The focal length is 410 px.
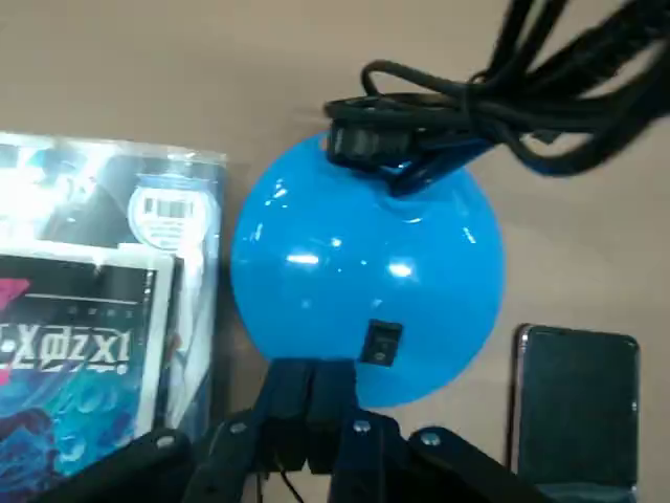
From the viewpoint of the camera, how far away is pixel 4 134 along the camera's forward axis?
17.4 centimetres

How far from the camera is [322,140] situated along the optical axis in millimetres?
192

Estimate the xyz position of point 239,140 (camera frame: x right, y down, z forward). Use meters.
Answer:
(-0.049, -0.057, 0.200)

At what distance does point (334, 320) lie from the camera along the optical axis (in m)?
0.192

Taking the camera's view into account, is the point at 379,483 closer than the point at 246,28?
Yes

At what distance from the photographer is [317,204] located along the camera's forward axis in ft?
0.629

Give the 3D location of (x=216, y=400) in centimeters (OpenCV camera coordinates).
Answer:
(-5.7, 6.7, 18.8)

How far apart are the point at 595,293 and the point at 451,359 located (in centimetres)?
10.1

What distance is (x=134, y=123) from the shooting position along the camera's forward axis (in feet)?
0.628

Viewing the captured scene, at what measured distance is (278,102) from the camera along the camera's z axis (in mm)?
205

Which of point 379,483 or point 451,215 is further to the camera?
point 451,215

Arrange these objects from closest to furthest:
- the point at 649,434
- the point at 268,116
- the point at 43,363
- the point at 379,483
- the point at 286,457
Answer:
the point at 379,483
the point at 286,457
the point at 43,363
the point at 268,116
the point at 649,434

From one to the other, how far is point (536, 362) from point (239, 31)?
0.761 feet

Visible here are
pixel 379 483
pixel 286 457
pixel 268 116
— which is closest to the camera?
pixel 379 483

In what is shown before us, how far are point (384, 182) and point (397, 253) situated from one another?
1.42 inches

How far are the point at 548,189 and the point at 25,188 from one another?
26.2 centimetres

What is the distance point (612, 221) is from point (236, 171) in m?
0.218

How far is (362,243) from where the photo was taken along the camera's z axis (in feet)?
0.642

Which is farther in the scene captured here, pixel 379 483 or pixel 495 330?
pixel 495 330

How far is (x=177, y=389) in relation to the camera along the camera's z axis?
0.576ft

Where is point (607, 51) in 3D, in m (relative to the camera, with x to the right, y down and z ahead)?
(0.054, -0.041, 0.081)

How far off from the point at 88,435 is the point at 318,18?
0.225m

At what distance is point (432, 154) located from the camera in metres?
0.145
